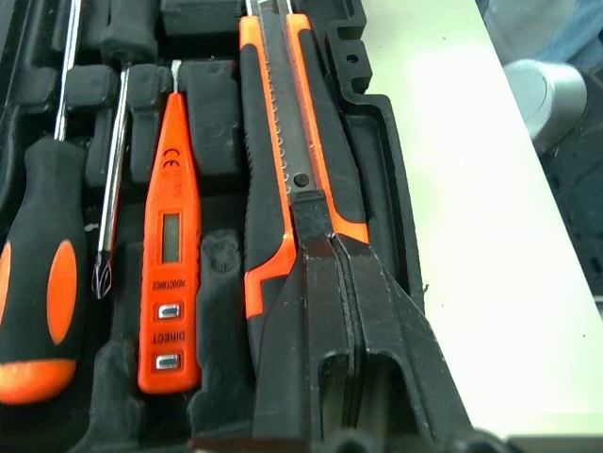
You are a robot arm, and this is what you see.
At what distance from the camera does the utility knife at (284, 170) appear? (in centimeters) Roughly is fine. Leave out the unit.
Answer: 12
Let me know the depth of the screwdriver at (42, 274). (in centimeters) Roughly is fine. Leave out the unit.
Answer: 11
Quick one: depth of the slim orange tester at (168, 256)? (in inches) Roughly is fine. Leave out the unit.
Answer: 5
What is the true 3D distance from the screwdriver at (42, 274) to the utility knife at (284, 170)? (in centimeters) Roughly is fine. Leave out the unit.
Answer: 8
